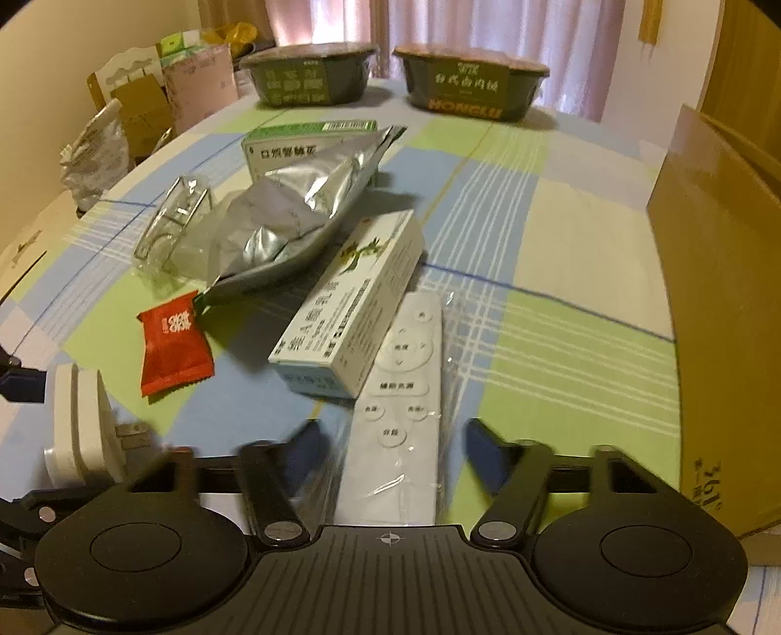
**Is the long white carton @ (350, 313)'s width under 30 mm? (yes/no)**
No

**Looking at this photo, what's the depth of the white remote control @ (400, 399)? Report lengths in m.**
0.163 m

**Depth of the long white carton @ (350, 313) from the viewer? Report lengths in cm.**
17.2 cm

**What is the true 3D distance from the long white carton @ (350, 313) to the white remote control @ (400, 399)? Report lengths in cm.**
4.7 cm

